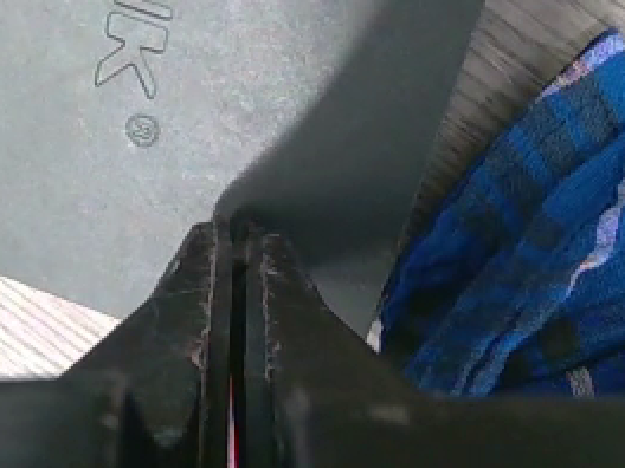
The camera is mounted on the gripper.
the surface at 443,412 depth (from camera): 4 centimeters
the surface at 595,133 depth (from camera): 16 centimeters
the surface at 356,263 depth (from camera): 15 centimeters
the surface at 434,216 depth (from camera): 16 centimeters
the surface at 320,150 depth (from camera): 14 centimeters
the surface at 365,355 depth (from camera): 9 centimeters
